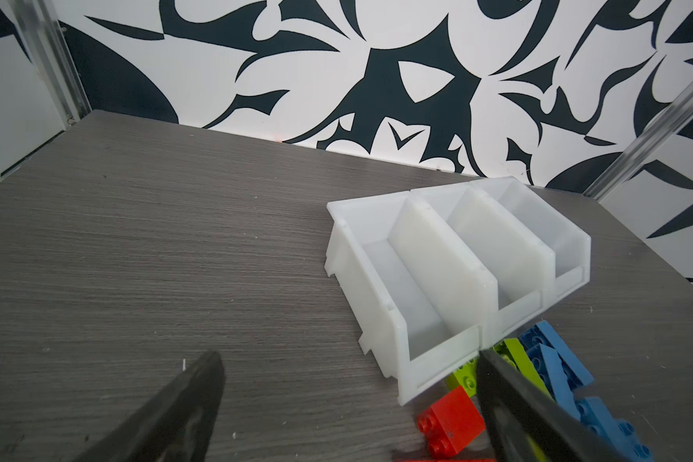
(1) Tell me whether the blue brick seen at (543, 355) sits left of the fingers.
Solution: nope
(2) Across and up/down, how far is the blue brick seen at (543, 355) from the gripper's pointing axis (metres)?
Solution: Right by 0.210 m, down by 0.158 m.
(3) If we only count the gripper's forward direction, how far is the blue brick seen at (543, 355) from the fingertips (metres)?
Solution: 0.122 m.
